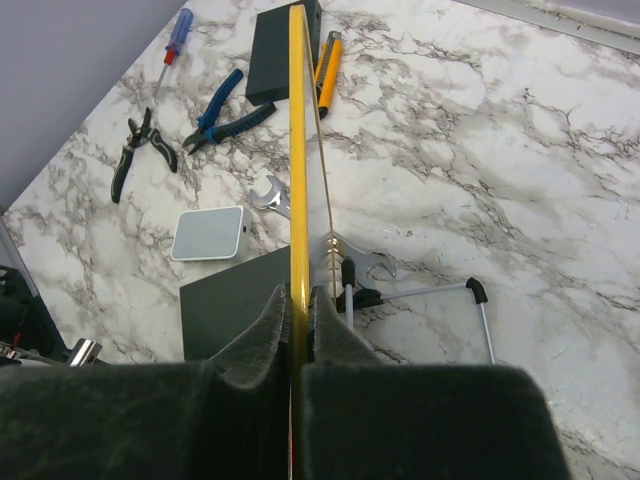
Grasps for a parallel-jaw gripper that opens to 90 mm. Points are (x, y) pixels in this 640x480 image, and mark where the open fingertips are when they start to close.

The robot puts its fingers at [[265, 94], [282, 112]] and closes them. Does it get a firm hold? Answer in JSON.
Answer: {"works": false, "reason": "off_balance"}

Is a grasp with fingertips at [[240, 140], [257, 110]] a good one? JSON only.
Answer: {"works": false, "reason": "off_balance"}

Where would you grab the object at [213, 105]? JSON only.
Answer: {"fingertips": [[241, 115], [257, 134]]}

